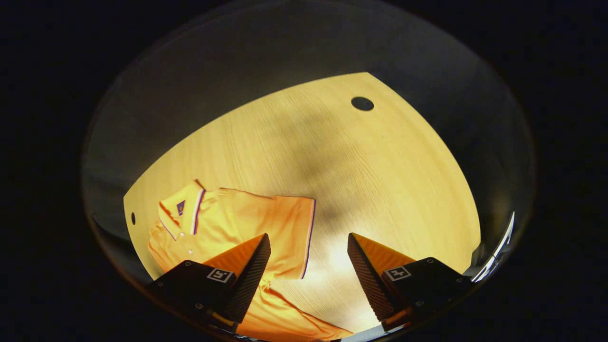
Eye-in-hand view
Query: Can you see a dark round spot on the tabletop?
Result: Yes, there is a dark round spot near the far edge of the tabletop.
Query: What's the distance from my viewpoint to the light wooden table at pixel 380,166? Answer in a sentence.
Result: From where the picture was taken, the light wooden table at pixel 380,166 is about 0.244 meters away.
Query: What is the distance between the camera and the point at 241,128? Answer in a sentence.
Result: From the viewpoint of this photo, the point at 241,128 is 0.306 meters away.
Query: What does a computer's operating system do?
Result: It manages the computer's hardware and lets other programs run on it.
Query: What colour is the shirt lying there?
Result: Orange
Query: 0.4 meters — is the point at 310,250 closer than that to the camera?
Result: Yes
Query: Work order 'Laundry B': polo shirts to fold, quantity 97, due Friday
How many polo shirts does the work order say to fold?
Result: 97 polo shirts
Query: How far back is the point at 325,148 relative to the point at 357,250, as seen by the camera? Answer in a sentence.
Result: The depth of the point at 325,148 exceeds that of the point at 357,250 by 0.161 meters.
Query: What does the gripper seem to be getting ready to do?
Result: It seems to be getting ready to handle or fold the shirt on the table.
